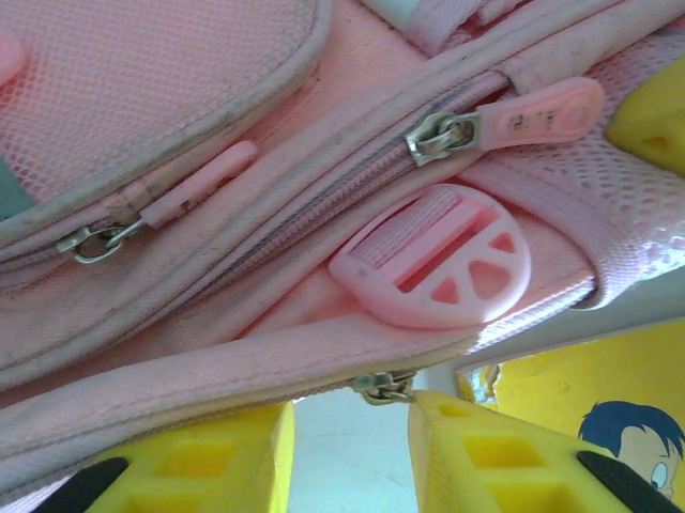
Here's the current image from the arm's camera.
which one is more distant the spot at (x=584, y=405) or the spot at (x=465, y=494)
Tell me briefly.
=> My answer is the spot at (x=584, y=405).
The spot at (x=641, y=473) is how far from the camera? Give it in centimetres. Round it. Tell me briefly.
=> The camera is 18 cm from the spot at (x=641, y=473).
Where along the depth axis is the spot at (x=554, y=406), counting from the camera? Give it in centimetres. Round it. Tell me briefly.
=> Estimated at 18 cm.
